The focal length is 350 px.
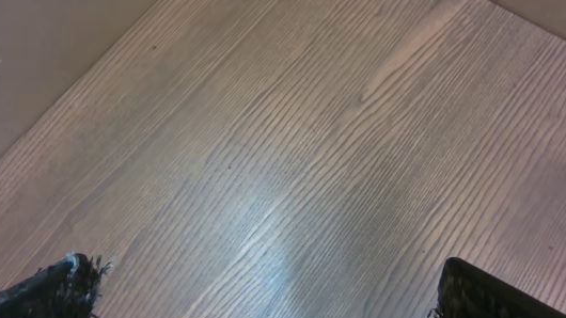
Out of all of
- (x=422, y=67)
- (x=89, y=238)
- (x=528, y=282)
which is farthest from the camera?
(x=422, y=67)

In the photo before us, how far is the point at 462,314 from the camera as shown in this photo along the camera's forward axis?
0.09m

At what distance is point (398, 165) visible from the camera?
1.573 ft

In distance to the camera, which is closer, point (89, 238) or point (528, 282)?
point (528, 282)

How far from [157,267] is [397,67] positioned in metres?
0.44

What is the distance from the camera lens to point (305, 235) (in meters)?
0.46

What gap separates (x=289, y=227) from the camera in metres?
0.47

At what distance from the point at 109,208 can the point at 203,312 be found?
0.20 metres

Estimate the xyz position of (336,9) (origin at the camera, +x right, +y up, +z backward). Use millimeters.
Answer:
(86, 240, -548)

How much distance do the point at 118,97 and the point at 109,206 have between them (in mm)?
170

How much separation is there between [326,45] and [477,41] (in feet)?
0.74

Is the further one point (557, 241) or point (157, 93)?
point (157, 93)

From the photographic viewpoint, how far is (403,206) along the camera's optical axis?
18.31 inches

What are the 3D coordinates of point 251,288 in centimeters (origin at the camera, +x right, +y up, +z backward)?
(-4.1, -16.7, -45.0)

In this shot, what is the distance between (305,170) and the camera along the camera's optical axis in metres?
0.48

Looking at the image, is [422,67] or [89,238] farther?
[422,67]

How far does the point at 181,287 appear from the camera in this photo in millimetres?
454

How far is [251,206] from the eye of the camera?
1.562ft

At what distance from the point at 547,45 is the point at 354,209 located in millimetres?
379

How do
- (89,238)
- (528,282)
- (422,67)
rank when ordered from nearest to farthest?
(528,282), (89,238), (422,67)

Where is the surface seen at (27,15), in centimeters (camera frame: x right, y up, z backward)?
(-33.1, 18.6, -42.7)

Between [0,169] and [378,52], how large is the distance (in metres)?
0.60

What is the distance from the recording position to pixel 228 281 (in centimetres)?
45.4
